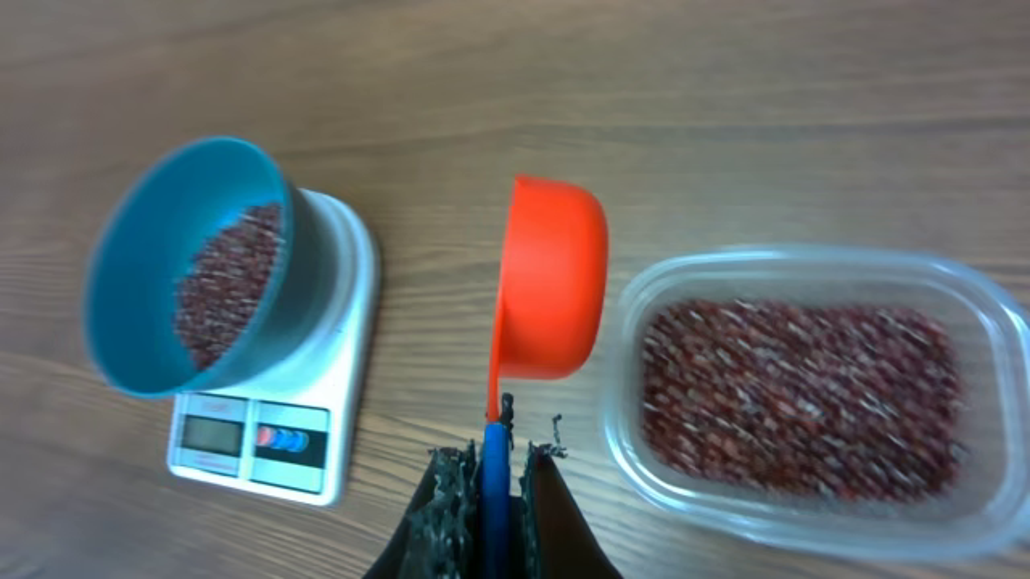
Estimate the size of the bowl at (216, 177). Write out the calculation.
Actual span: about 16.7 cm
Edges: (97, 366), (298, 193)
Span in the image = sqrt((298 - 97)^2 + (366 - 193)^2) = 265 px
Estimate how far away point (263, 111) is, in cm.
49.8
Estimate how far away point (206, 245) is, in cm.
39.4
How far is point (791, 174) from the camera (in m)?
0.310
